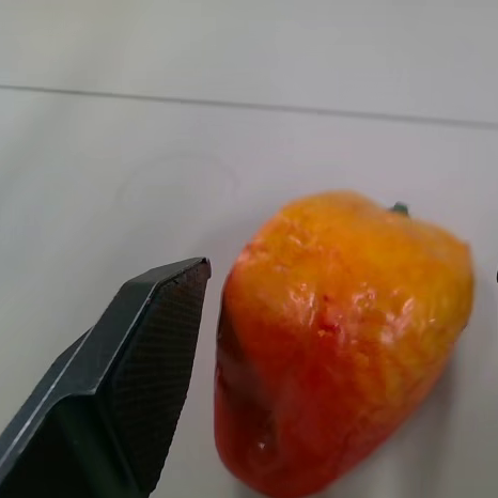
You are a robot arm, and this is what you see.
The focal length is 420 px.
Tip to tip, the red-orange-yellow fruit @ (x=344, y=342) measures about 68 millimeters.
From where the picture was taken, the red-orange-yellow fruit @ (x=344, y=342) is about 77 millimeters away.
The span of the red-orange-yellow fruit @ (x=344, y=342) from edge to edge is 47 millimeters.
